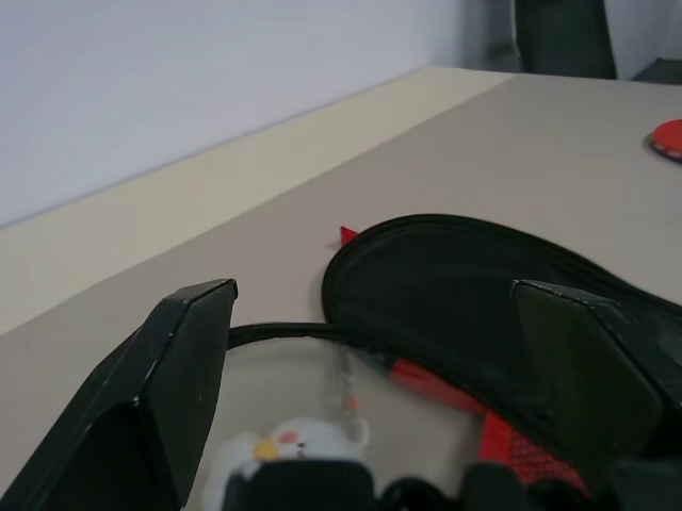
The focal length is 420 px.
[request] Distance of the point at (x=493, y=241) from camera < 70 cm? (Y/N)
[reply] Y.
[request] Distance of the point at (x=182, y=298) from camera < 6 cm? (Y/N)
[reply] N.
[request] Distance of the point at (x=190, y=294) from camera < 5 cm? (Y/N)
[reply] N.
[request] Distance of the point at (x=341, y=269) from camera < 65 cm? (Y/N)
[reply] Y.
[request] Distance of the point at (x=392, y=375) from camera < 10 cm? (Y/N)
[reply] N.
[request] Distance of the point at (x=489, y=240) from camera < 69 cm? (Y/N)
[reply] Y.
